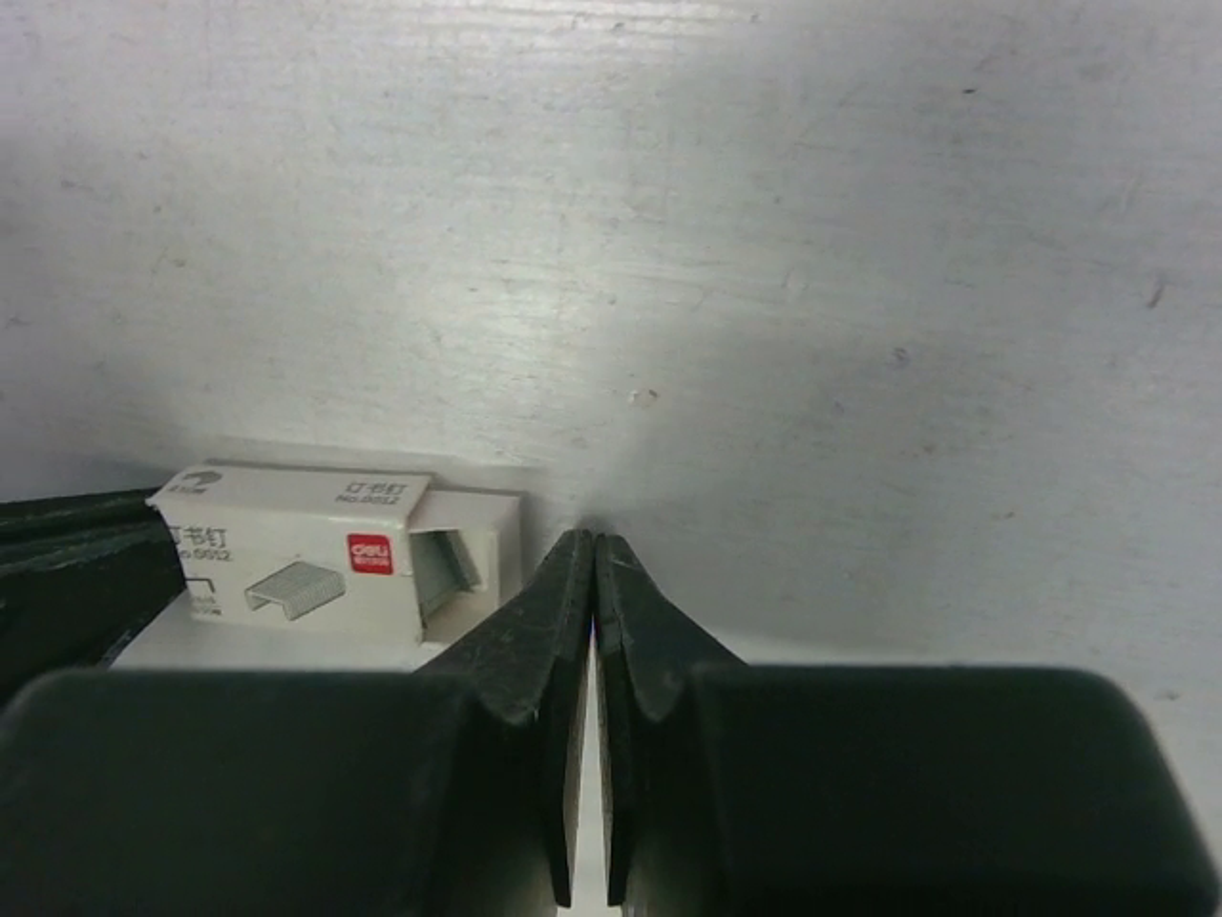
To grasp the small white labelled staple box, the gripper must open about 0.032 m.
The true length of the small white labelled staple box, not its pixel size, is 0.067 m.
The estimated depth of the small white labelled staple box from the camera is 0.139 m.
